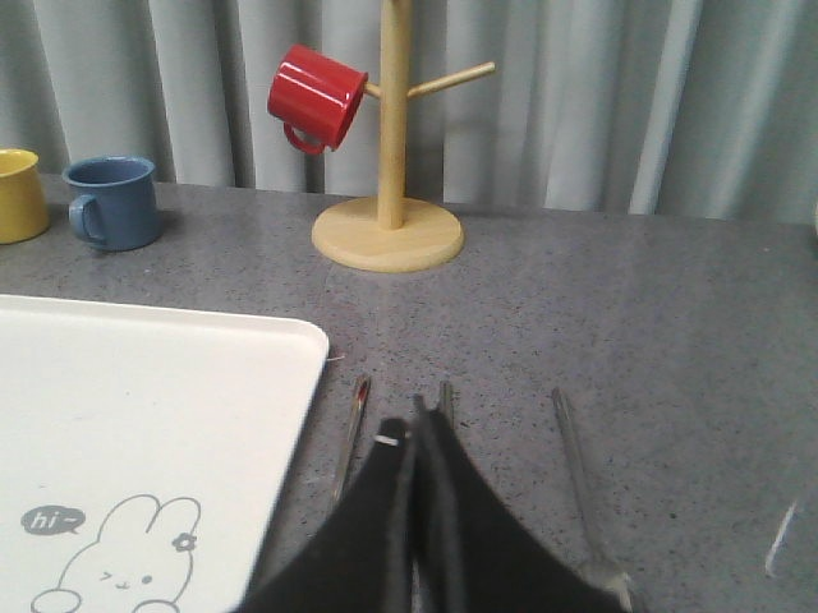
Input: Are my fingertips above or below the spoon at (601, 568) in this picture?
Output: above
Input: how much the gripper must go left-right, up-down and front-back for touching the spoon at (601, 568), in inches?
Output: 3.6 inches to the right, 6.5 inches down, 5.8 inches forward
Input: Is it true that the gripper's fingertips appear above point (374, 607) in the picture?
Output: yes
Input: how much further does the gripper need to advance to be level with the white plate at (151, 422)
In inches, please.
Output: about 9.2 inches
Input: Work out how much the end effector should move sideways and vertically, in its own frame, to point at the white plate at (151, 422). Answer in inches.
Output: 6.3 inches to the left, 5.5 inches down
